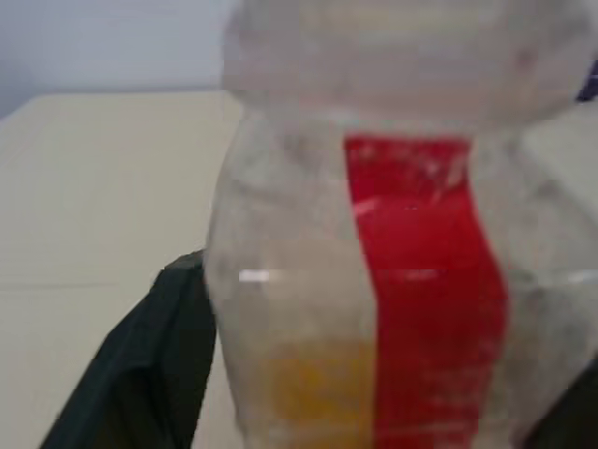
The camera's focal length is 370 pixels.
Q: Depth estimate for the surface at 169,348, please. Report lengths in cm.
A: The depth is 6.2 cm.
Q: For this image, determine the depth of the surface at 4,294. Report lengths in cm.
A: It's about 21.5 cm away.
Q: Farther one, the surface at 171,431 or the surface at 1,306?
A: The surface at 1,306, I'd say.
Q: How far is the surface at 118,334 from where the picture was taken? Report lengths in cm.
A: Approximately 6.2 cm.
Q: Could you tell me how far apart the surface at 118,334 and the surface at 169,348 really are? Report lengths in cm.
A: They're about 0.9 cm apart.
